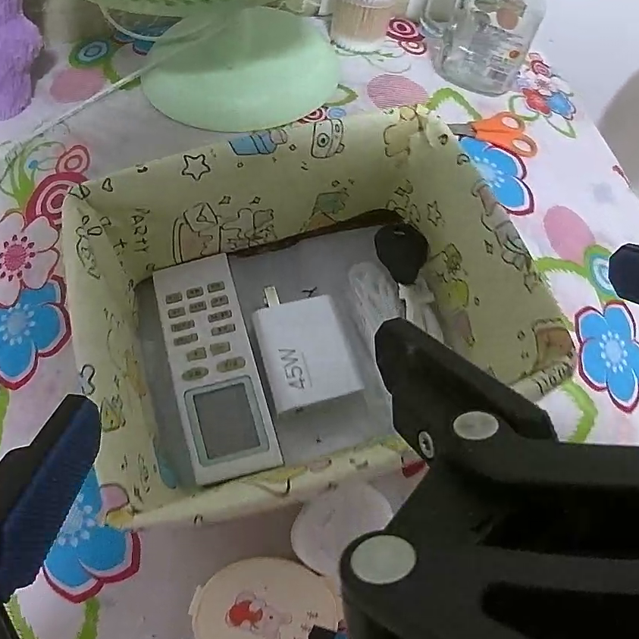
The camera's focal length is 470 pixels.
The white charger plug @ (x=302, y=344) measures 5 centimeters across.
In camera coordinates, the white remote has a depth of 23 centimeters.
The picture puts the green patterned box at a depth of 24 centimeters.
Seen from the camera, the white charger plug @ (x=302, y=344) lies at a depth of 23 centimeters.
